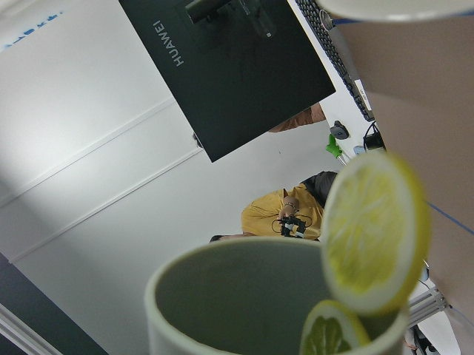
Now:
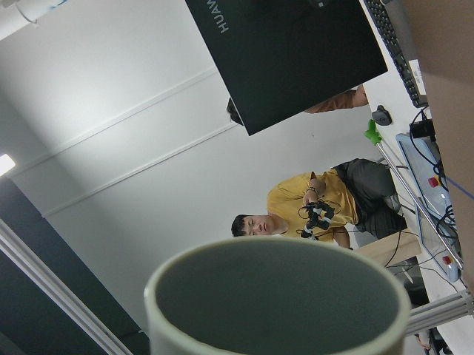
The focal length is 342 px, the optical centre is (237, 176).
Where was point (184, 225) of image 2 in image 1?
[160, 254]
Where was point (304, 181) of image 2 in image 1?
[277, 198]
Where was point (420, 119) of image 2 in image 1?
[372, 132]
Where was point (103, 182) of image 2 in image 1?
[72, 219]
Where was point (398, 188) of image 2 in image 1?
hidden
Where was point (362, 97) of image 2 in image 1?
[319, 115]
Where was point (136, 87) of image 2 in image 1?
[100, 120]
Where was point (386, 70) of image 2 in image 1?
[334, 91]
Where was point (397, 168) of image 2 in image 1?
hidden
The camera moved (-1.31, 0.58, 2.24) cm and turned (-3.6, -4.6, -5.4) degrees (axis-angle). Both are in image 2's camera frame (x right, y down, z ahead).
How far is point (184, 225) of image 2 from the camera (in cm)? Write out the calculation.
Match in image 1: (160, 254)
Lens distortion: small
Without the rotation = (160, 254) rotated by (3.6, 4.6, 5.4) degrees = (183, 225)
Disparity in x = 183 − 184 = -1 px, too small to triangulate
Depth ≈ 300.6 cm
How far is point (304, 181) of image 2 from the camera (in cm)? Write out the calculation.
Match in image 1: (277, 198)
Lens distortion: small
Without the rotation = (277, 198) rotated by (3.6, 4.6, 5.4) degrees = (304, 182)
Disparity in y = 182 − 181 = 1 px, too small to triangulate
Depth ≈ 212.6 cm
